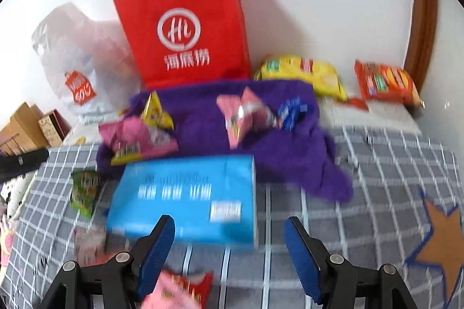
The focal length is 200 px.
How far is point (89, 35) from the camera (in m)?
0.26
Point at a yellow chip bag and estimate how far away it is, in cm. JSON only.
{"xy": [288, 67], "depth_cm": 35.0}
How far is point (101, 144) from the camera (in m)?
0.28
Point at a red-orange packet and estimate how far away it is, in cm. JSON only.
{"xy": [383, 83], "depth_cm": 31.0}
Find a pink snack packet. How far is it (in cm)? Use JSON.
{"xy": [245, 113], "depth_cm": 24.9}
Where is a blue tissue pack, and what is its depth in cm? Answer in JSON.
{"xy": [208, 195], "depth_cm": 17.5}
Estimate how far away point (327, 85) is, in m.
0.33
